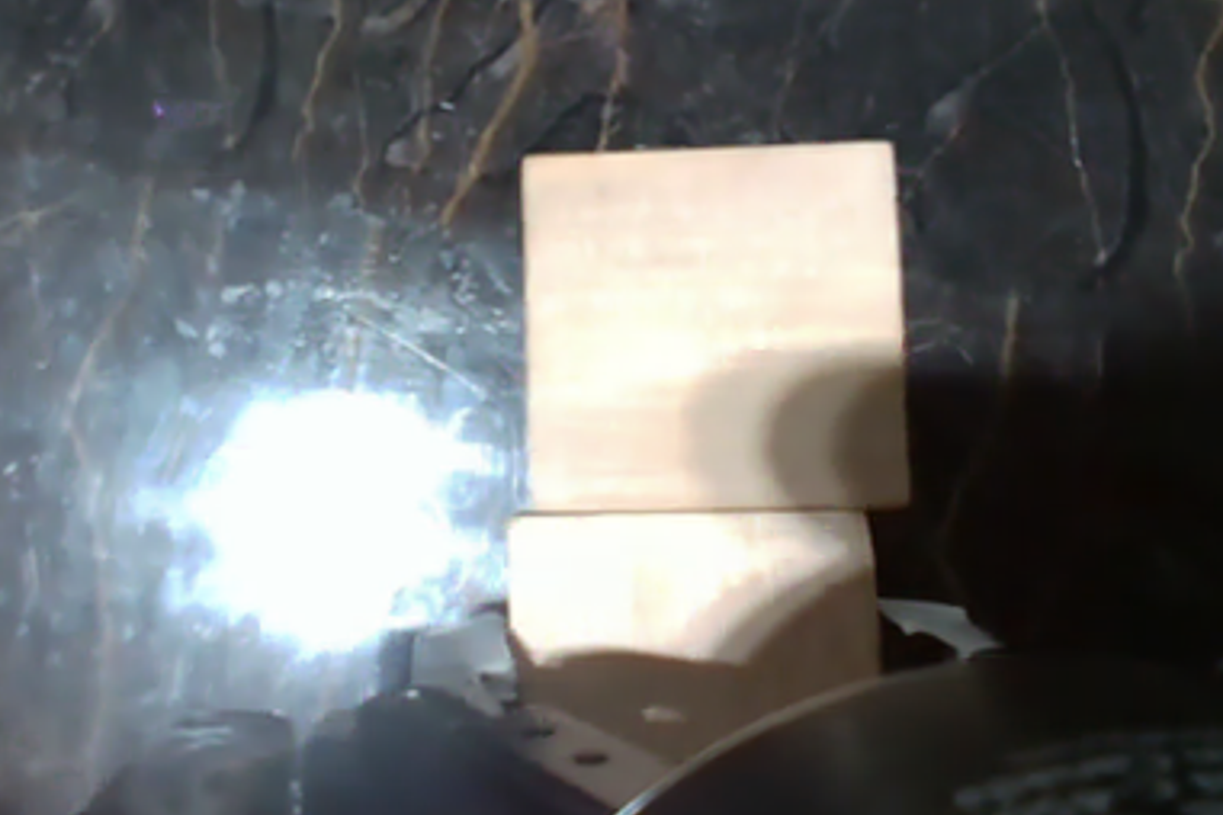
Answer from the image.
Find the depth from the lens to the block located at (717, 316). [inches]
I'd say 7.7in.
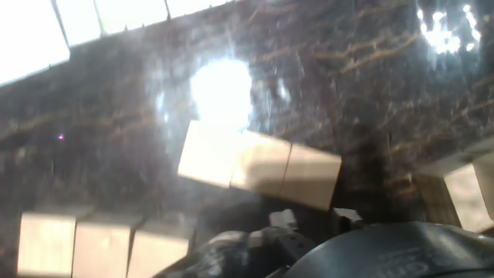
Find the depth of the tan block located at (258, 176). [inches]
I'd say 13.0in.
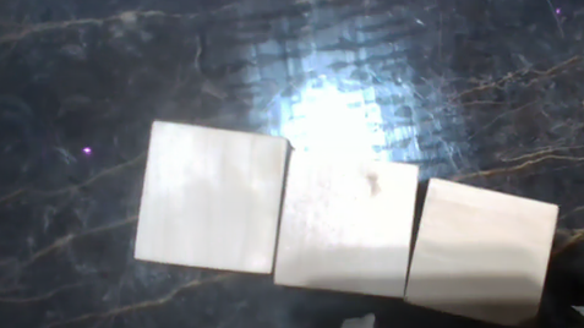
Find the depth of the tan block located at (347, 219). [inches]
I'd say 8.0in.
